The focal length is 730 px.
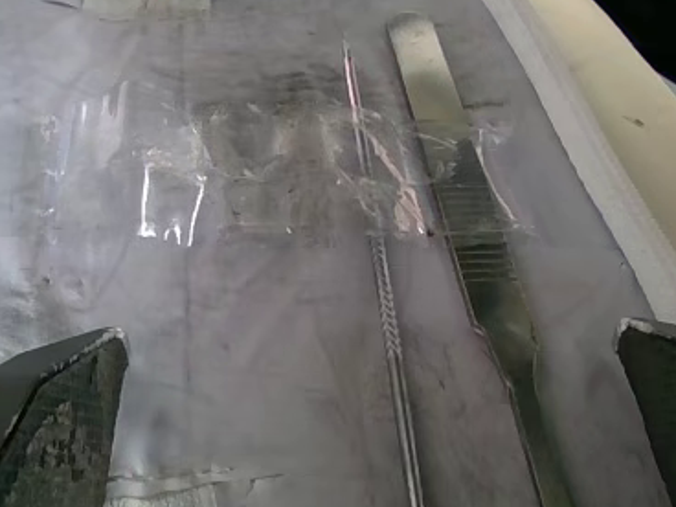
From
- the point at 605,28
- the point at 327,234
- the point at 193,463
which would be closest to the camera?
the point at 193,463

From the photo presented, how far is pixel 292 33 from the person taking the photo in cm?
15.3

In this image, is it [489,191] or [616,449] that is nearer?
[616,449]

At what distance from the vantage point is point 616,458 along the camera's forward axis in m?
0.096

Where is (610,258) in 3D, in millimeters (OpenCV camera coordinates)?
(45, 1, 121)

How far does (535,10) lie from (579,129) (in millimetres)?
56

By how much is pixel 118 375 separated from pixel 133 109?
2.30 inches

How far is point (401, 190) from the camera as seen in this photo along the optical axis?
125mm

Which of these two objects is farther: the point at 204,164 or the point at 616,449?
the point at 204,164

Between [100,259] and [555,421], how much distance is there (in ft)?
0.227

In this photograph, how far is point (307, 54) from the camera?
149mm

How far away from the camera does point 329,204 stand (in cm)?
12.1

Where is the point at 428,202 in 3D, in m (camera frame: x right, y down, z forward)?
(0.015, -0.009, 0.124)

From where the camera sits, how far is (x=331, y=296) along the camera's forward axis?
0.108 m

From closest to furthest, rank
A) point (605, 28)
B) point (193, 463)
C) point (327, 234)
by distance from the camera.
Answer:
point (193, 463), point (327, 234), point (605, 28)

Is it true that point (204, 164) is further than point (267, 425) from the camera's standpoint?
Yes

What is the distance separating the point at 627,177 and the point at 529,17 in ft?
0.184

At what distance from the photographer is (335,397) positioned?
97 mm

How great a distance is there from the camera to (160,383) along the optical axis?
0.095 metres

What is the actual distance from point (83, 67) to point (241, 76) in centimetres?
3.0

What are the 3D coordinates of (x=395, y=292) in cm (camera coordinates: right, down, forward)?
(0.9, 0.6, 11.0)

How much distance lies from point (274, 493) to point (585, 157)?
8.8cm

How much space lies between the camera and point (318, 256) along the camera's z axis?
4.45 inches
